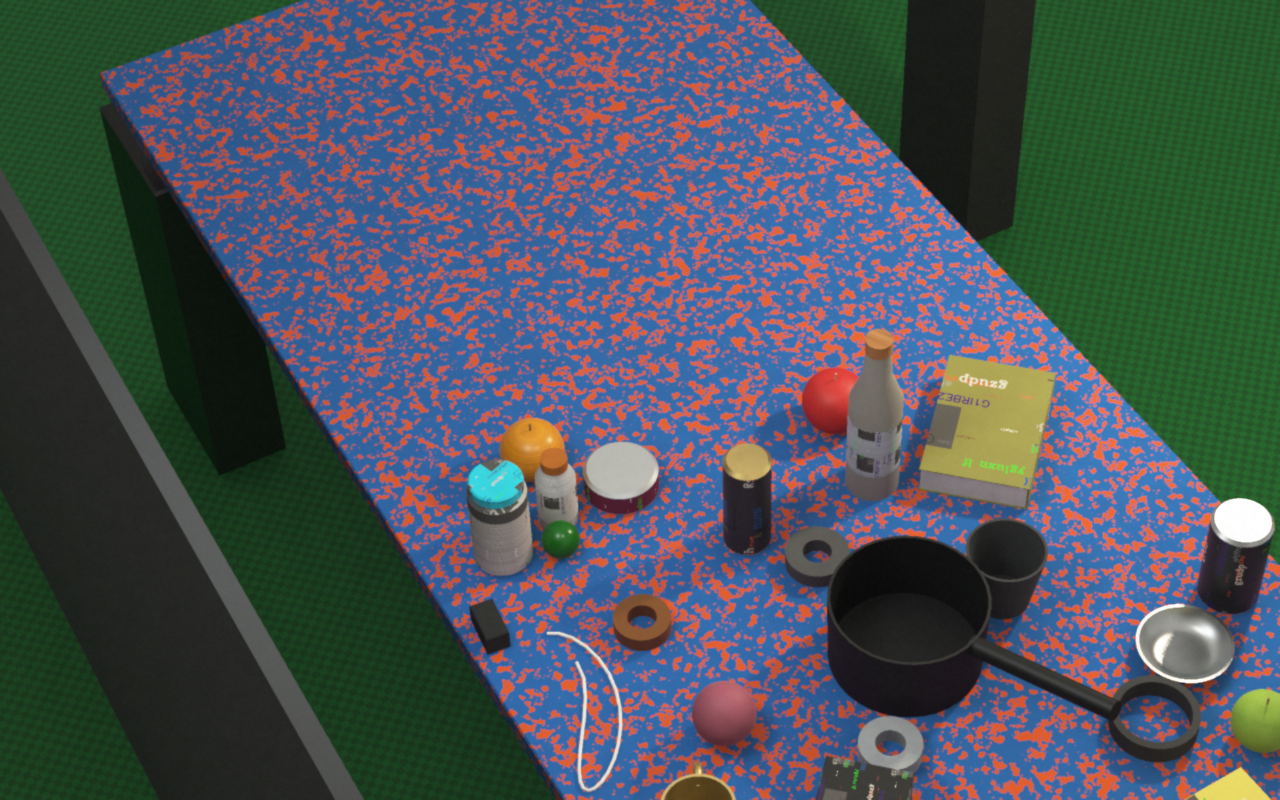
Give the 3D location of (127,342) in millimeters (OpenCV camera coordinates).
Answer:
(-804, -90, 4083)

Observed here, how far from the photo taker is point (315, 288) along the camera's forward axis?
3168 mm

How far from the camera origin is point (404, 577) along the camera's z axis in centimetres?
374.7

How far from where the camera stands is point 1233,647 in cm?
273.4

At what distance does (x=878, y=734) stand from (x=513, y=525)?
0.45m

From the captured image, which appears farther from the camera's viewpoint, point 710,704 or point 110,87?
point 110,87

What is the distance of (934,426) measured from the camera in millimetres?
2938

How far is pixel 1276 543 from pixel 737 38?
108.0cm

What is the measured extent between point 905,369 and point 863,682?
489 millimetres

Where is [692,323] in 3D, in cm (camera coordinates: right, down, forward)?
(6.3, -9.1, 310.8)

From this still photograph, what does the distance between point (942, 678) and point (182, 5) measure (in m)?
2.48

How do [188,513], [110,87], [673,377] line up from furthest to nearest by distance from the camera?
1. [110,87]
2. [673,377]
3. [188,513]

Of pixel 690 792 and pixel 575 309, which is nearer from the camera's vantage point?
pixel 690 792

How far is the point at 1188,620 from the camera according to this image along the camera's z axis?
9.099 ft

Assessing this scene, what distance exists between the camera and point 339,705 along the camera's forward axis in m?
3.60

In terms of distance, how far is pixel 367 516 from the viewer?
382.7cm

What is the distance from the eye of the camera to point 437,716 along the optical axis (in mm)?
3580
